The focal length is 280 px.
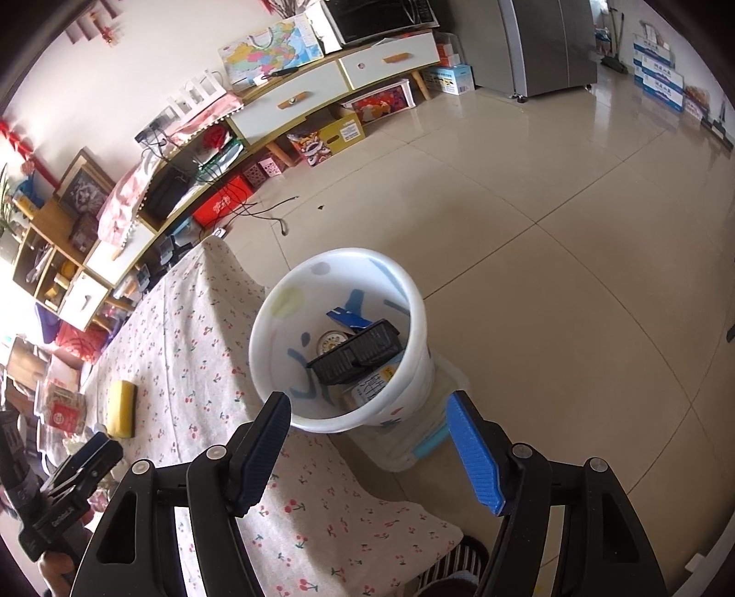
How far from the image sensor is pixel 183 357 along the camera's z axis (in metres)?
0.304

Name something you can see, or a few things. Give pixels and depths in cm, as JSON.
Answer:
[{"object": "black box", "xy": [356, 356], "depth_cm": 33.1}, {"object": "white bin", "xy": [340, 340], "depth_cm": 36.1}]

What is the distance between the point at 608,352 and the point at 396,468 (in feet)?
1.511

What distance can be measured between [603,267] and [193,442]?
0.808m

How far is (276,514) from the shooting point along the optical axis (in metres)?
0.188

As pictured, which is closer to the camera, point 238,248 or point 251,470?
point 251,470

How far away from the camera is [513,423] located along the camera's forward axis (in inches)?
16.93

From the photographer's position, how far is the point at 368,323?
345 mm

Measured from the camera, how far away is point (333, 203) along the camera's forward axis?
33.43 inches

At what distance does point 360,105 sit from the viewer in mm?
976

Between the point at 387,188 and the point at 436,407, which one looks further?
the point at 387,188

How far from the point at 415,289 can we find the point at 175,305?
0.355 metres

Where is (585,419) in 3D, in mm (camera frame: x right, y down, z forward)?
(390, 173, 381)

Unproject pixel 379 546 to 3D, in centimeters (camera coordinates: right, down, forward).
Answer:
(0.9, 22.0, 21.6)

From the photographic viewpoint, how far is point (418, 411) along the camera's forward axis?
14.84 inches

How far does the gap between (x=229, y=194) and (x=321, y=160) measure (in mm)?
428

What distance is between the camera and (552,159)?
0.658 metres

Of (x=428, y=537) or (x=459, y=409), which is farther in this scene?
(x=428, y=537)
